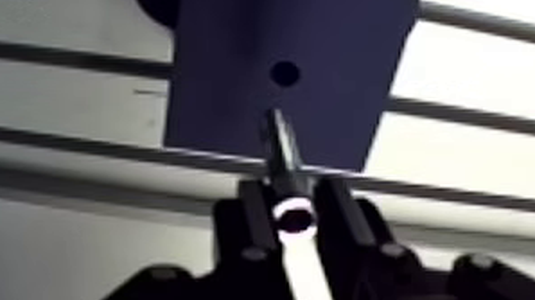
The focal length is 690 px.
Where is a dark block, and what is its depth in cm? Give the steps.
Pixel: (298, 6)
Opposite edges: (178, 17), (402, 48)
Size in pixels = √((402 - 178)² + (48 - 17)²) = 226 px
Physical size ≈ 7.3 cm
Distance = focal length × physical size / size in pixels = 690 × 7.3 / 226 = 22.3 cm
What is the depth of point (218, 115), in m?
0.235
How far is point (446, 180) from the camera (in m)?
0.334
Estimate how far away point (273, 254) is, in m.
0.137
